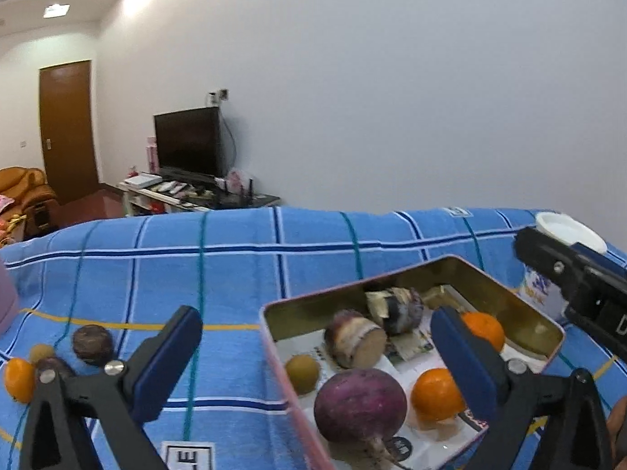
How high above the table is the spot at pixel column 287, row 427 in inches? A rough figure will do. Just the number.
0
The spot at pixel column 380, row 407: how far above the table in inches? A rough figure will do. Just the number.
2
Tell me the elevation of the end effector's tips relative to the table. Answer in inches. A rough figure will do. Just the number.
3
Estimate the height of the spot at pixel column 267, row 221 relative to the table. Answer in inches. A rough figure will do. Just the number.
2
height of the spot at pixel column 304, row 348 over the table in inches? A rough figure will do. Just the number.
0
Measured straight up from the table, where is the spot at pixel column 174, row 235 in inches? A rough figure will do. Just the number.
2
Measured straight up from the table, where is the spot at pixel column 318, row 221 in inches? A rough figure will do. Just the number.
2
